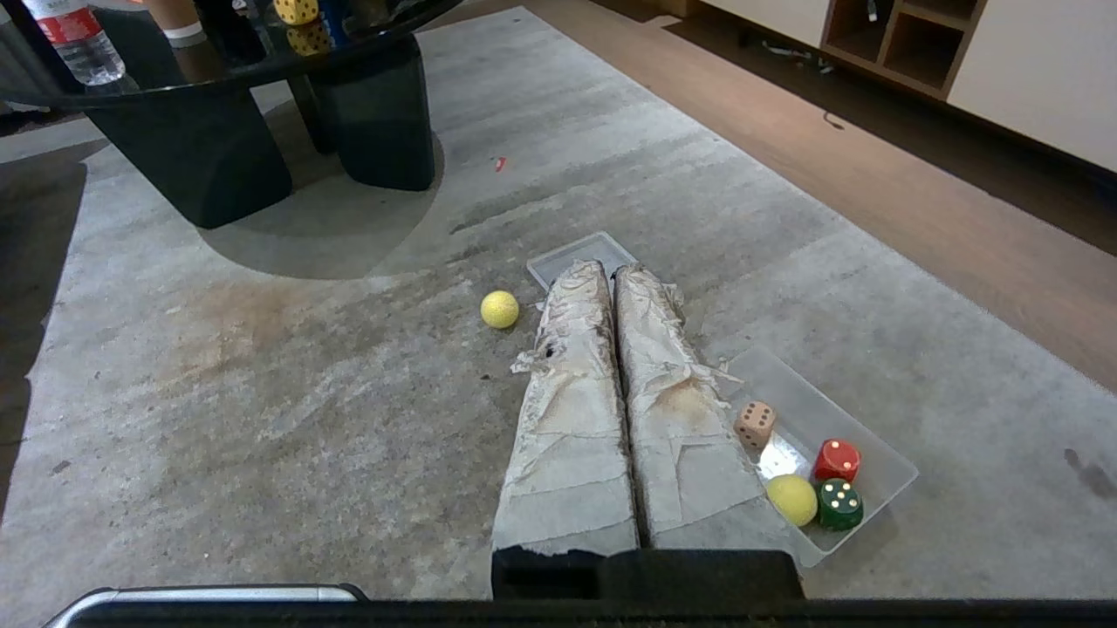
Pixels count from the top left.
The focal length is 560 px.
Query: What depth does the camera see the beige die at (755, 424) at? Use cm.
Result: around 76.8 centimetres
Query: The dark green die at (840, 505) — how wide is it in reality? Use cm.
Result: around 5.1 centimetres
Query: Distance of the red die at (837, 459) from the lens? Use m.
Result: around 0.719 metres
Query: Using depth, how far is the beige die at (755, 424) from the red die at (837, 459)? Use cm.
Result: around 10.8 centimetres
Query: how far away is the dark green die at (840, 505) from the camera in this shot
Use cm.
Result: around 67.6 centimetres
